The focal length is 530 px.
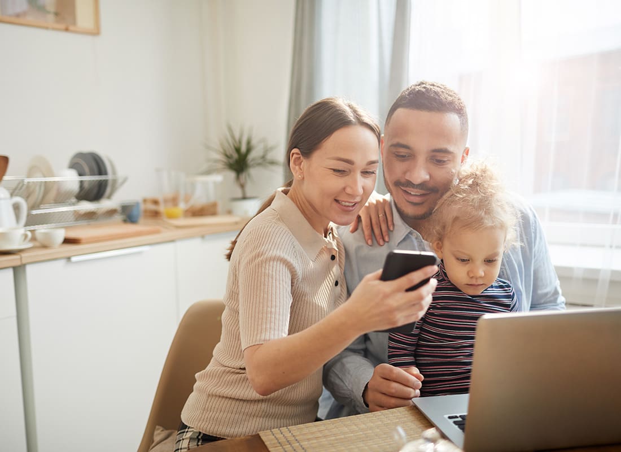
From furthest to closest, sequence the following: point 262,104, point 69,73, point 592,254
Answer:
point 262,104 → point 69,73 → point 592,254

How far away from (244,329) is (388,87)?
159 cm

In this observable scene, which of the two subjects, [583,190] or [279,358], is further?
[583,190]

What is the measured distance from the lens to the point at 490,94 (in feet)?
6.80

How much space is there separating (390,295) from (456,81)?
161 centimetres

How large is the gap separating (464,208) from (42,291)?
1496 mm

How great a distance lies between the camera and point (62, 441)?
1963 millimetres

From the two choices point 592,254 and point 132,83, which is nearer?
point 592,254

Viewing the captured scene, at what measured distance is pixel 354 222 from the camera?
56.7 inches

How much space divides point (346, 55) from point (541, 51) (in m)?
0.84

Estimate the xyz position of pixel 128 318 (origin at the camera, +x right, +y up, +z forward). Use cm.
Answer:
(-74, -38, 217)

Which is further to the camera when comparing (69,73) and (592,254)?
(69,73)

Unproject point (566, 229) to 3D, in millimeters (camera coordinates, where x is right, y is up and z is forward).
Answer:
(964, -12, 1999)

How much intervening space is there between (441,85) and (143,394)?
68.2 inches

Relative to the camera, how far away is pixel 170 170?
276 cm

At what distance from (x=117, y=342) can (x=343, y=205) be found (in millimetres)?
1402

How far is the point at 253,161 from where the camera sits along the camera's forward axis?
116 inches

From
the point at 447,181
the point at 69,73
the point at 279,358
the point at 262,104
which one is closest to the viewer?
the point at 279,358

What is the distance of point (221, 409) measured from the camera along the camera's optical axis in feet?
3.67

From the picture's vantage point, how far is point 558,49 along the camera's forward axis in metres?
1.94

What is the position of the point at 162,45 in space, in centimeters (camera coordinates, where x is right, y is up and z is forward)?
(-81, 99, 290)

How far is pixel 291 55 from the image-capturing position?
2.85m

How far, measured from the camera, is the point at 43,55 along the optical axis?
95.3 inches
